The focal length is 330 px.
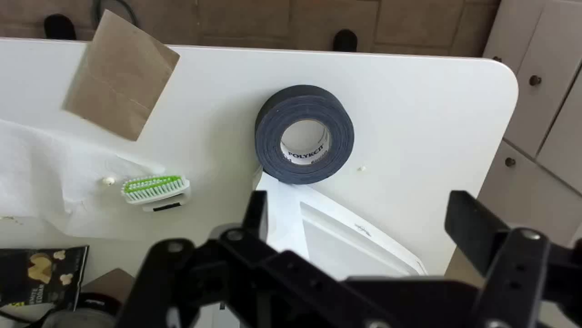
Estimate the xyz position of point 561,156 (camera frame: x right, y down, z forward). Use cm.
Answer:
(75.9, -2.4, 94.3)

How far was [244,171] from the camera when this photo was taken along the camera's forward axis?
0.584 m

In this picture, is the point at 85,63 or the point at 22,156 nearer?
the point at 85,63

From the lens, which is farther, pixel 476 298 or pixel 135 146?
pixel 135 146

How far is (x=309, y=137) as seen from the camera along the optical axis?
560 mm

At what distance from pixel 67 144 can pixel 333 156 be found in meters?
0.417

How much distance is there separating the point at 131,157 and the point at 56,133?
0.362 feet

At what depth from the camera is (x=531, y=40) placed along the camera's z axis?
107.8cm

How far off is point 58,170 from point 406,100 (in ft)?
1.887

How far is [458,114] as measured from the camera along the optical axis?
1.881 ft

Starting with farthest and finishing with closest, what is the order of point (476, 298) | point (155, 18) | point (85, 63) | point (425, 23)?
point (425, 23)
point (155, 18)
point (85, 63)
point (476, 298)

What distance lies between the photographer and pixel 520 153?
109.2 centimetres

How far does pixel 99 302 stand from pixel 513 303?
2.491 feet

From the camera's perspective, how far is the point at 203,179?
1.918 ft

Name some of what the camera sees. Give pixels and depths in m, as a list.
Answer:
- smooth white table (422, 110): 0.562 m

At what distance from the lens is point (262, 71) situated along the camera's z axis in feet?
1.630

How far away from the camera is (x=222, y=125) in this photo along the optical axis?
0.535 meters

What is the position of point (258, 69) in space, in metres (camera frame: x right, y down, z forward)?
(-0.052, -0.142, 0.494)
